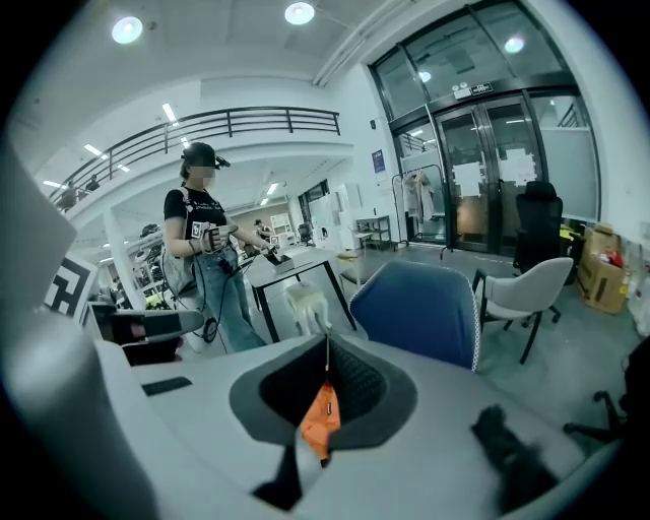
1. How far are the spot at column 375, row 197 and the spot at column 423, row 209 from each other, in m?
1.278
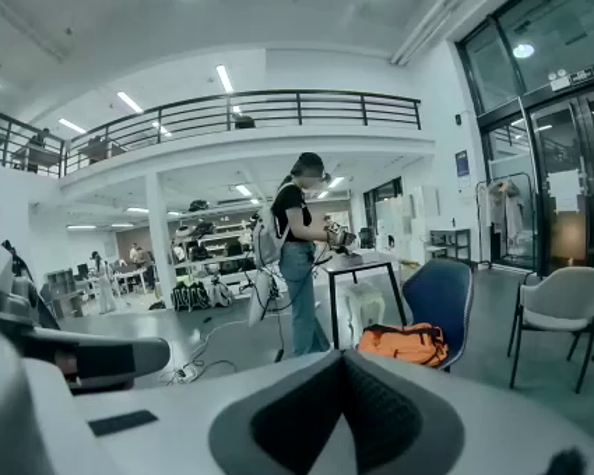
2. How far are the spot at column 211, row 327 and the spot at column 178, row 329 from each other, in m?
0.545
